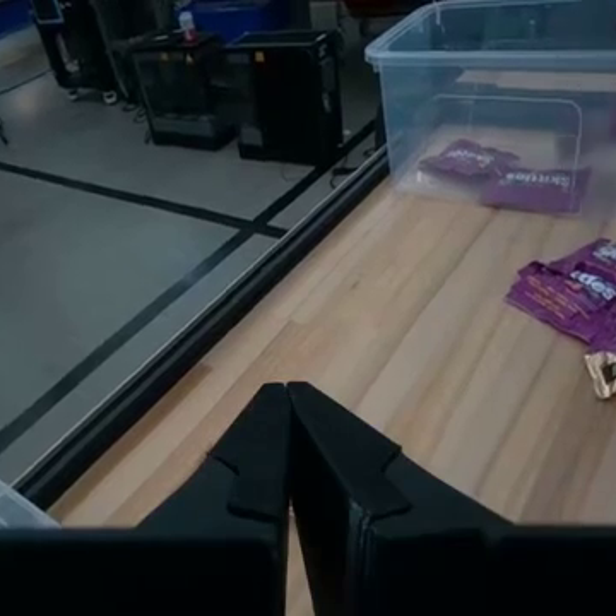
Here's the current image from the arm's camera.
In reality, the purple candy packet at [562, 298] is 6 cm wide.
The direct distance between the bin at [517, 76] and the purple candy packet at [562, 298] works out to 18 cm.
